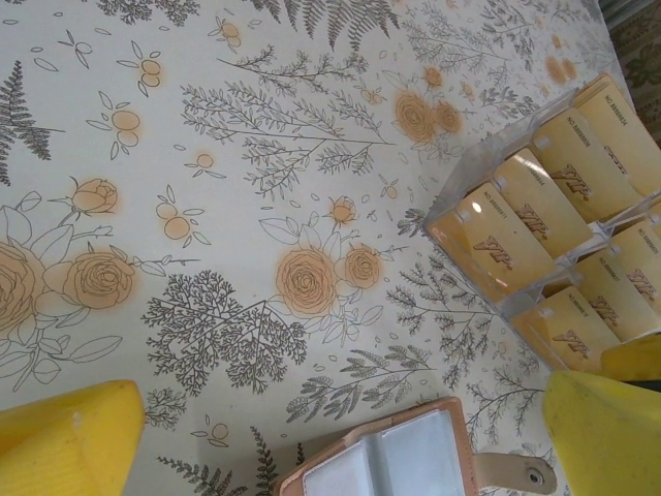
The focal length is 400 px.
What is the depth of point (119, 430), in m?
0.09
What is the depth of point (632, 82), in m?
0.65
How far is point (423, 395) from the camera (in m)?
0.26
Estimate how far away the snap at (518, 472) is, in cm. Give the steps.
Real size ≈ 5.2 cm
Edges: (475, 468), (556, 476)
Apparent size = sqrt((556 - 475)^2 + (476 - 468)^2) = 81 px
Depth = focal length * real size / apparent size = 400 * 5.2 / 81 = 25.7 cm
